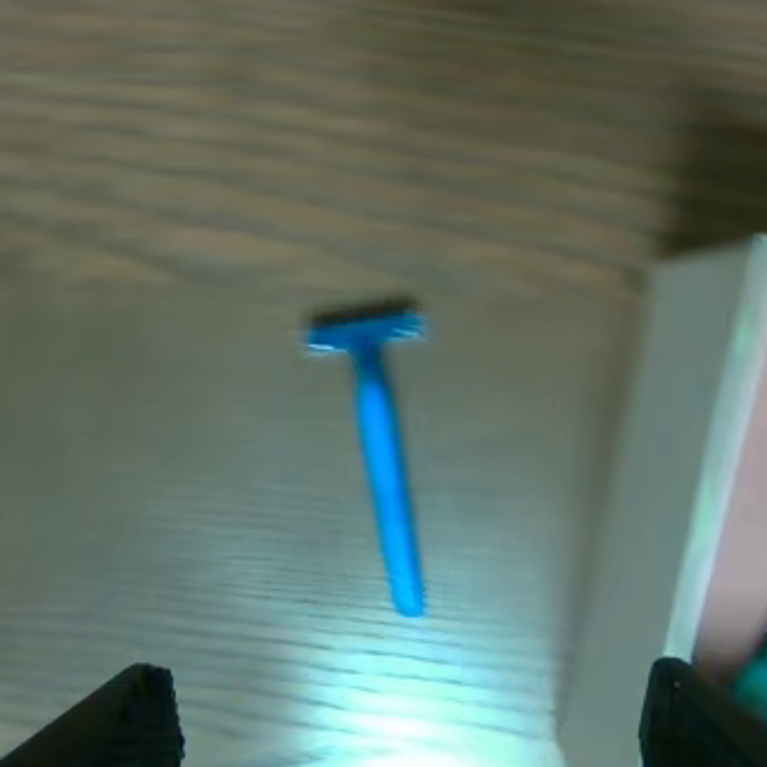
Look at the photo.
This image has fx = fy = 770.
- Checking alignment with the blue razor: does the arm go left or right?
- Left.
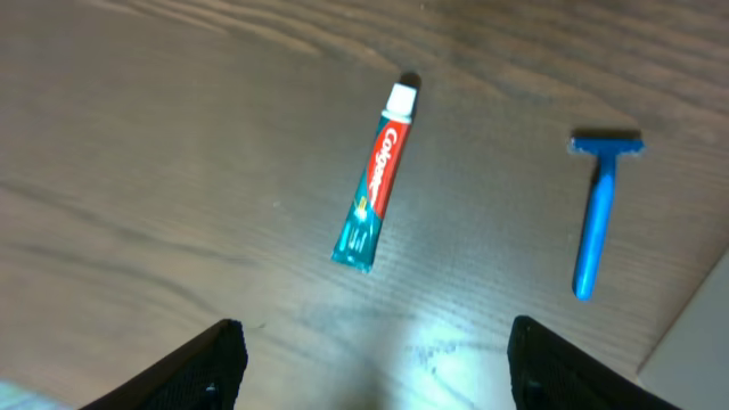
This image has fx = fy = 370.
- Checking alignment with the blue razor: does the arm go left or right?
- Right.
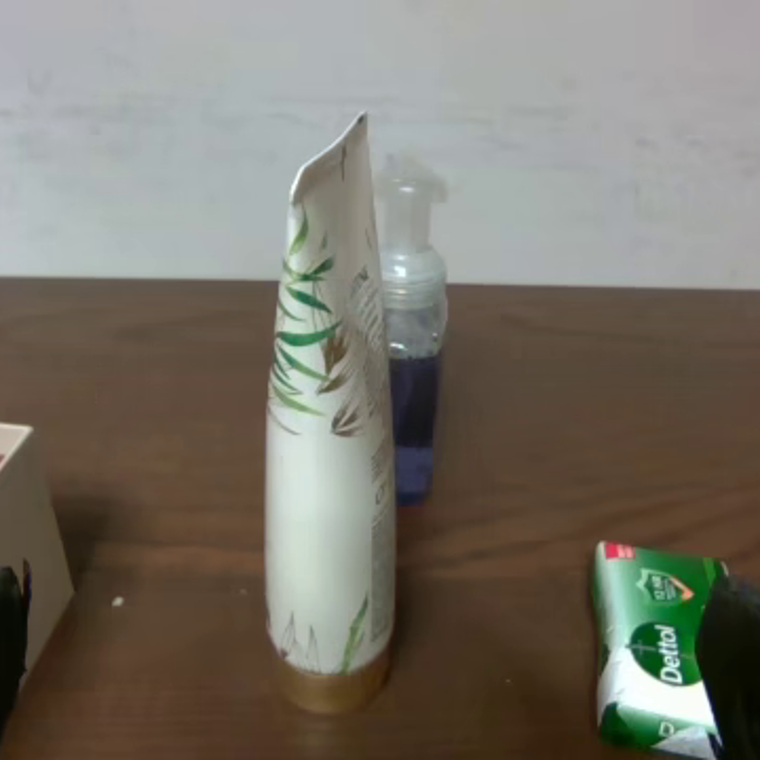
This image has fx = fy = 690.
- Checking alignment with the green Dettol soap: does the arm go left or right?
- Right.
